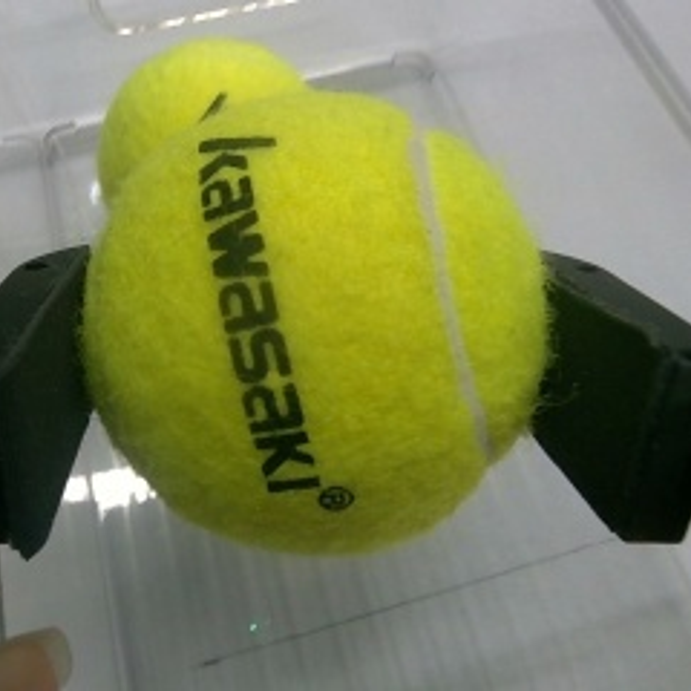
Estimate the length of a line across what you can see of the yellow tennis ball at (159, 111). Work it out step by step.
Actual span ≈ 5.4 cm
Edges: (99, 147), (266, 50)
Apparent span = sqrt((266 - 99)^2 + (147 - 50)^2) = 193 px
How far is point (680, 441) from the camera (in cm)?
7.8
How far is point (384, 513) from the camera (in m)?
0.084
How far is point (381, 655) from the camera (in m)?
0.156
